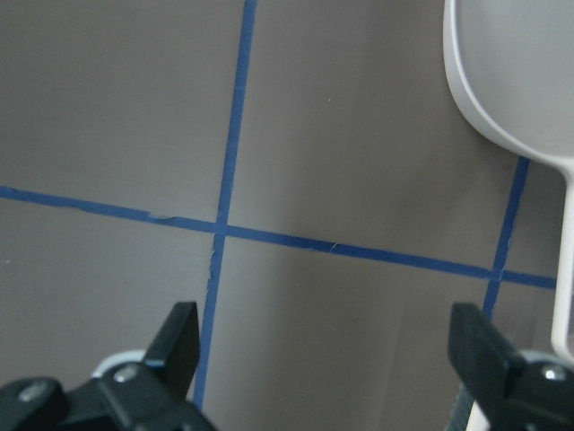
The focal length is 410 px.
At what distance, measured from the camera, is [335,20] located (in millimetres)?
332

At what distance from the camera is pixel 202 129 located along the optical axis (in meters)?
0.342

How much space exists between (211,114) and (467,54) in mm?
214

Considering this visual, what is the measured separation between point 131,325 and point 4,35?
0.874 feet

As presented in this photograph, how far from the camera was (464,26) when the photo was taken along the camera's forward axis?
33.3 cm

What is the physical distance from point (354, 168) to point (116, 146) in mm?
201

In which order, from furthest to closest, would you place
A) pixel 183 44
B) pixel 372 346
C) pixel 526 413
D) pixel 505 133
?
pixel 372 346 > pixel 183 44 > pixel 505 133 > pixel 526 413

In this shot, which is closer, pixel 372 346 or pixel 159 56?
pixel 159 56

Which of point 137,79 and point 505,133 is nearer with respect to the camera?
point 505,133

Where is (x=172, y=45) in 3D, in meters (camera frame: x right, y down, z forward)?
(-0.095, -0.136, 0.334)

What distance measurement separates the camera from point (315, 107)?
336mm

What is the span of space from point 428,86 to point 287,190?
0.143 metres

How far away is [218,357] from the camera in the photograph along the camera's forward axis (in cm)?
36.5

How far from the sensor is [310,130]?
339mm

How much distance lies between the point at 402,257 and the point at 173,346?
269 mm

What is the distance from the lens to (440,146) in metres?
0.342

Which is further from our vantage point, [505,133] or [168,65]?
[168,65]

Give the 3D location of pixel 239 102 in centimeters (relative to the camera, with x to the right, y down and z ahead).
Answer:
(-4.2, -9.1, 33.8)

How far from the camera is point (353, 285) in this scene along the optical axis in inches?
13.93

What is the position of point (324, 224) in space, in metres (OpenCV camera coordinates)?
(0.028, 0.009, 0.351)

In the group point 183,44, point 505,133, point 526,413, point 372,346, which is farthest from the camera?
point 372,346

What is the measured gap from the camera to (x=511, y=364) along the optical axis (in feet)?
0.347

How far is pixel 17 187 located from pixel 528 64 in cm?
44.1
